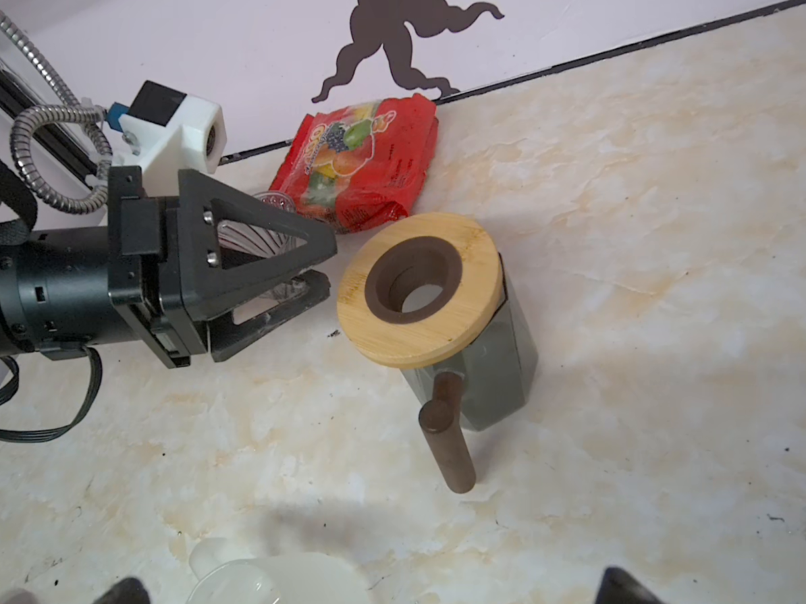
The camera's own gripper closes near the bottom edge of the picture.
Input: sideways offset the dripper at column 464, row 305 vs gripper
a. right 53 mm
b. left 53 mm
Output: a.
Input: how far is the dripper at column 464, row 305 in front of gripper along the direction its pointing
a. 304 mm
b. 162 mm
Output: b.
